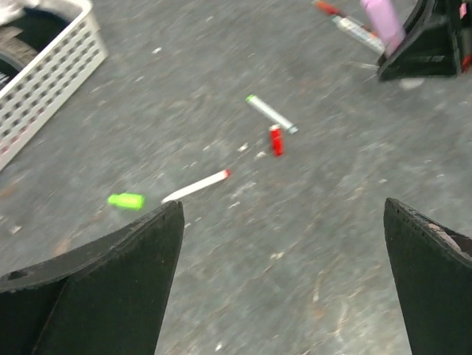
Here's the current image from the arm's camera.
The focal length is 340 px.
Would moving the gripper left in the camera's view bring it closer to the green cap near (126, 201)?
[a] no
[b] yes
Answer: b
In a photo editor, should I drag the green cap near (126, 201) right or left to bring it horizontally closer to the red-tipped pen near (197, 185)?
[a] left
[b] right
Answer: b
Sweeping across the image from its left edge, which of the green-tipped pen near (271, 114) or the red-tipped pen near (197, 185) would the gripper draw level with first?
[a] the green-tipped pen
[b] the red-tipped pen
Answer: b
